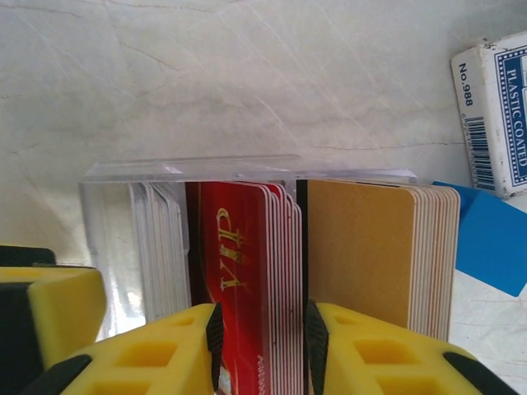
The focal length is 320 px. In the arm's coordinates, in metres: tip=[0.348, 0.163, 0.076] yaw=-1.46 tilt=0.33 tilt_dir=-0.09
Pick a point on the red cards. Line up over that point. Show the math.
Red cards: pixel (247, 280)
Going straight down, the gripper lands at: (264, 320)
Offset right in the picture ≈ -0.005 m
Offset up in the picture ≈ 0.012 m
Picture right, in the arm's axes = (cos(yaw), sin(yaw)) = (cos(-1.46), sin(-1.46)) = (0.111, -0.994)
Picture up, in the arm's axes = (-sin(yaw), cos(yaw)) = (0.994, 0.111)
Move = offset right · picture right + offset up · picture up = -0.005 · (0.111, -0.994) + 0.012 · (0.994, 0.111) = (0.011, 0.006) m
New position = tip + move = (0.348, 0.163) + (0.011, 0.006) = (0.359, 0.169) m
Length of the move = √(0.011² + 0.006²) = 0.013 m
Lined up before the move (within 0.02 m)? 0.013 < 0.02, so yes
